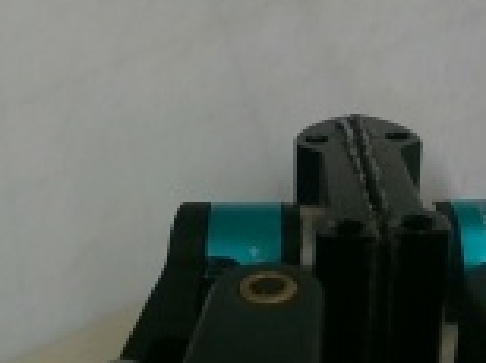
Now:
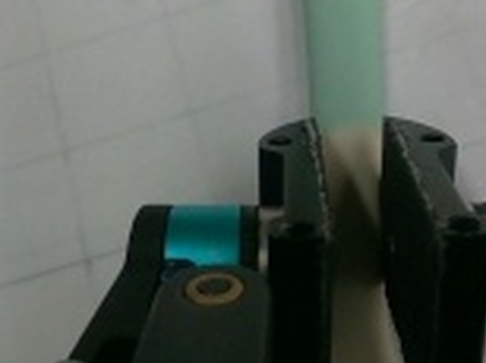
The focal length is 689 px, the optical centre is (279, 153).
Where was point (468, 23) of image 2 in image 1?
hidden
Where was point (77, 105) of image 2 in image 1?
out of view
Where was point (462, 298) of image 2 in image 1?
on the gripper
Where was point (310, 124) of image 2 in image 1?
on the gripper
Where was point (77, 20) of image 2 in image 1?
out of view
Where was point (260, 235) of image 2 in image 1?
on the gripper
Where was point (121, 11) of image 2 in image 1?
out of view
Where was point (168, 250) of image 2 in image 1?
on the gripper
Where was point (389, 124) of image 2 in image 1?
on the gripper
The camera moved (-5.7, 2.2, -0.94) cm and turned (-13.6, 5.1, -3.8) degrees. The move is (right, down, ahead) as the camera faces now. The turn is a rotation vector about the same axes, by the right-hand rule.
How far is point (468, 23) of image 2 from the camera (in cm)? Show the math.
Same point in image 1: hidden, so can't triangulate
Depth by eye ≈ 12.0 cm
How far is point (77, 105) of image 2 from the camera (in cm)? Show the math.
Same point in image 1: out of view, so can't triangulate
Depth by eye ≈ 12.4 cm
